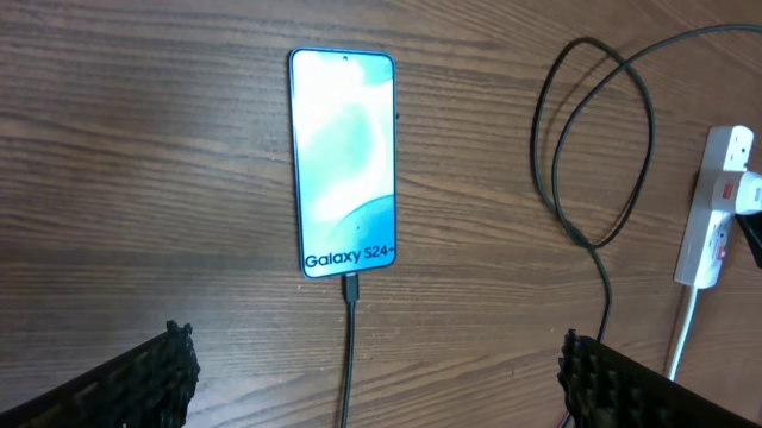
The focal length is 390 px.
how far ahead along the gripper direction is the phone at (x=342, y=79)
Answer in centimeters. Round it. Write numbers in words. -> twenty-one centimetres
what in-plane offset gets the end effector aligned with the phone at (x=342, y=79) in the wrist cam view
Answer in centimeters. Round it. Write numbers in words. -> left three centimetres, then up four centimetres
